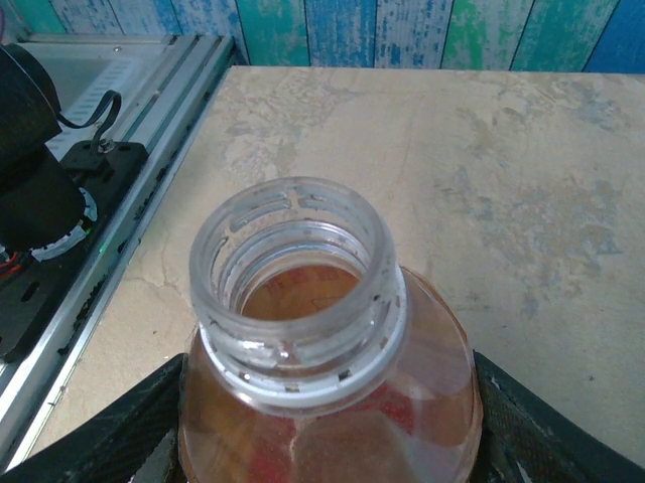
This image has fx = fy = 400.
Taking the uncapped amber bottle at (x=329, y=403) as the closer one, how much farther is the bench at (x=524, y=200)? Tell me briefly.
by 8.8 in
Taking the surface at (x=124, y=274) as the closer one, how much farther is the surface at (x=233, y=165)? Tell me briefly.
by 2.5 in
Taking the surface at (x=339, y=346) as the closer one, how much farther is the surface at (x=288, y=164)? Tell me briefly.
by 10.4 in
